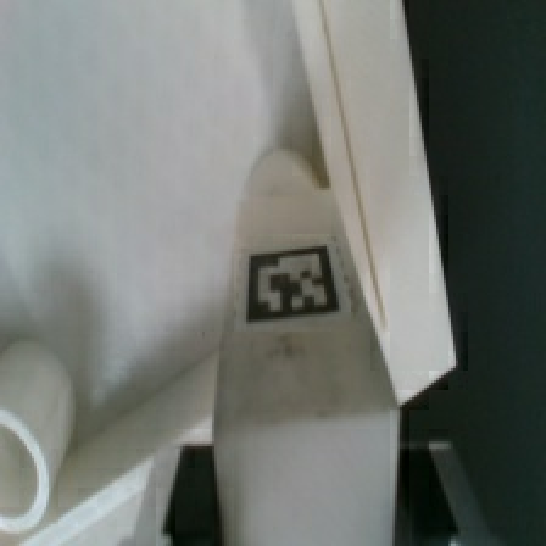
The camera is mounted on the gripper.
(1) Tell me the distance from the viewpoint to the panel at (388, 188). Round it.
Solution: approximately 12 cm
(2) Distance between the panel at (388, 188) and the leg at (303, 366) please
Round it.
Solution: approximately 6 cm
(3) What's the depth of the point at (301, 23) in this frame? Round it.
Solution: approximately 11 cm
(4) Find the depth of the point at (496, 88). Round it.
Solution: approximately 14 cm
